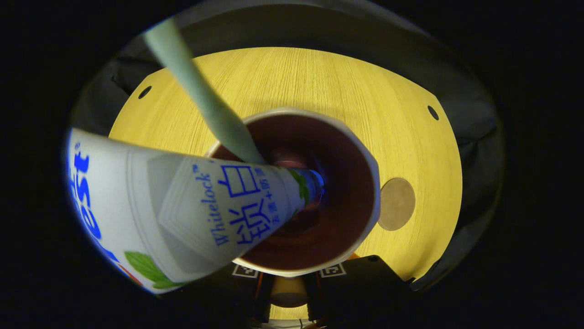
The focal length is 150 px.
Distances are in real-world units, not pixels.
How far apart, point to point, are the spot at pixel (370, 119) and the spot at pixel (183, 98)?
50.1 centimeters

Tell me the distance from the camera to the spot at pixel (183, 98).
28.1 centimeters

How far does the camera sit from the spot at pixel (370, 119)?
29.3 centimeters

